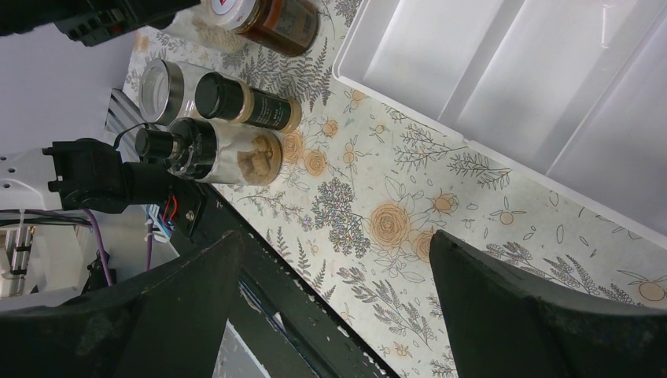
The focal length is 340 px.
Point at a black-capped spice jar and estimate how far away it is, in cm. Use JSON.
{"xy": [234, 102], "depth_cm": 30.3}
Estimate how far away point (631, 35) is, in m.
0.207
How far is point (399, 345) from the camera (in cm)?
30.0
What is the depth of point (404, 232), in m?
0.299
